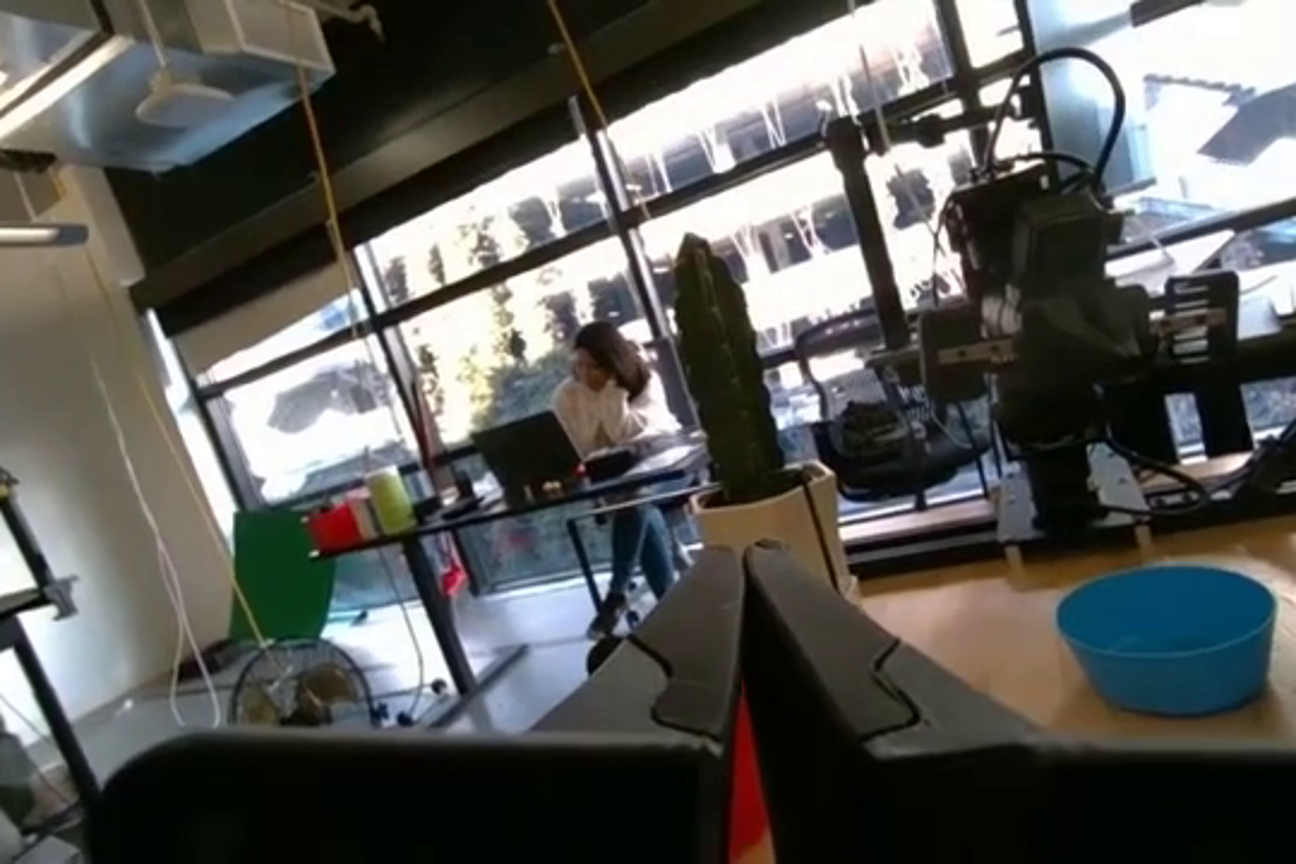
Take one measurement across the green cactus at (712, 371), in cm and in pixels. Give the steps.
Physical size ≈ 6.4 cm
Edge pixels: (688, 378), (757, 359)
Size in pixels = √((757 − 688)² + (378 − 359)²) = 72 px
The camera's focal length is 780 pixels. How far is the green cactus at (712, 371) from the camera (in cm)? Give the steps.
Distance = focal length × physical size / size in pixels = 780 × 6.4 / 72 = 69.3 cm
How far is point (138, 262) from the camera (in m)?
4.134
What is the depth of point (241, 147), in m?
3.717
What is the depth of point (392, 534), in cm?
256.3
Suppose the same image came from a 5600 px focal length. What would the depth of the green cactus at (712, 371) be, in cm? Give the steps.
Distance = focal length × physical size / size in pixels = 5600 × 6.4 / 72 = 497.8 cm
